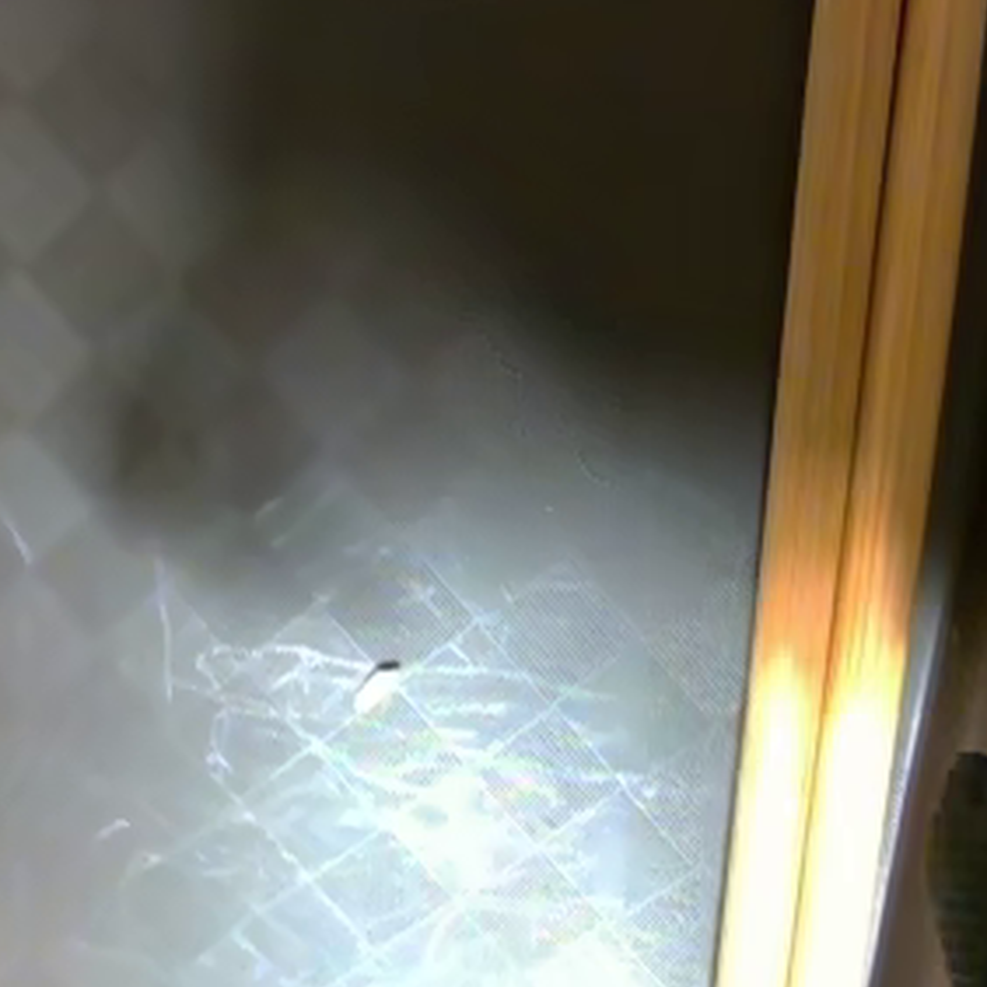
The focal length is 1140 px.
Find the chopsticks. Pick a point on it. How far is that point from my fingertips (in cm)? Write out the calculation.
Where the fingertips would meet: pixel (407, 860), depth: about 9.5 cm
Chopsticks: pixel (880, 344), depth: about 10.6 cm
Ahead = object depth - fingertip depth = 10.6 - 9.5 = 1.1 cm
Right of the fingertips: about 4.4 cm
Down from the fingertips: about -4.4 cm
Straight-line distance = sqrt(ahead^2 + right^2 + down^2) = sqrt(1.1^2 + 4.4^2 + (-4.4)^2) = 6.3 cm
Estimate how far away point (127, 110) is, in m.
0.12
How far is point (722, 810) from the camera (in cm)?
12.7
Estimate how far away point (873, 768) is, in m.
0.12
